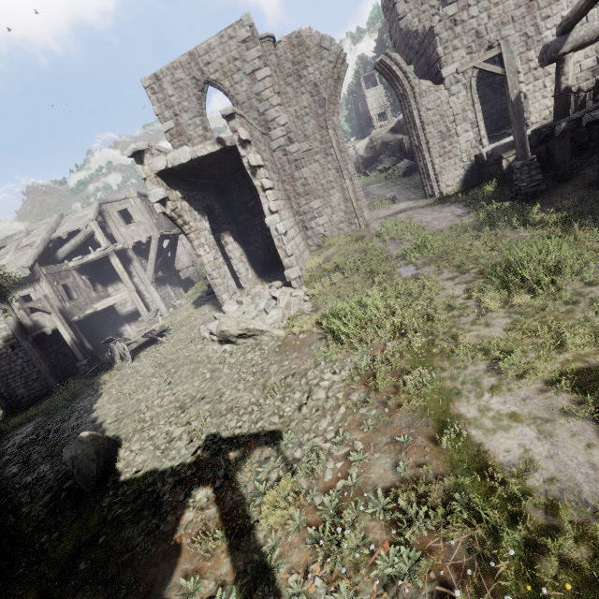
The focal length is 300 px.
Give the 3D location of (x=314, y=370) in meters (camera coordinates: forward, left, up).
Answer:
(6.41, -0.33, -1.51)

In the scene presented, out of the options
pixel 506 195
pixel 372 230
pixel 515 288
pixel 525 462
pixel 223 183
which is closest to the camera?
pixel 525 462

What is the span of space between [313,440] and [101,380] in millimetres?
11406

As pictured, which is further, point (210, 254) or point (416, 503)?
point (210, 254)

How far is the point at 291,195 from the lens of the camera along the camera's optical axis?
50.3ft

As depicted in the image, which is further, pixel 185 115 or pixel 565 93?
pixel 185 115

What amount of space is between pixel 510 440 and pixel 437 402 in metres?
1.02

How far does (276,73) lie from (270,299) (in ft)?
36.2

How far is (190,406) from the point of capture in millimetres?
7215

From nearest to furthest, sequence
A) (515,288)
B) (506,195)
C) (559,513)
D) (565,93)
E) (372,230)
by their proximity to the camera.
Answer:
(559,513) → (515,288) → (565,93) → (506,195) → (372,230)

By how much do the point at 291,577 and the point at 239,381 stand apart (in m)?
4.46

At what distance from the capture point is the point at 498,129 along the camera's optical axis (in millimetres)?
18516

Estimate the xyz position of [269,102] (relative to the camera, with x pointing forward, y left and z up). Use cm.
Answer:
(1410, 143, 928)

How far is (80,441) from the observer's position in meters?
6.17

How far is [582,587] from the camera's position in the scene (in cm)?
230

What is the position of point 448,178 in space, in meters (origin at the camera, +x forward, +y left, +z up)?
(14.73, -7.34, 5.96)

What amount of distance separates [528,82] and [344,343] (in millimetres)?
15245

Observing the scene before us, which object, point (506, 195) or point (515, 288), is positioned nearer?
point (515, 288)

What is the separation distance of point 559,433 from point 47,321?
65.7ft

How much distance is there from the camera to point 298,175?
15000 millimetres

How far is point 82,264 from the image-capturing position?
59.8 feet

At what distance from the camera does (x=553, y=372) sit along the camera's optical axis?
3.94 meters

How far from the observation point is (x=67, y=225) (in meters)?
17.4
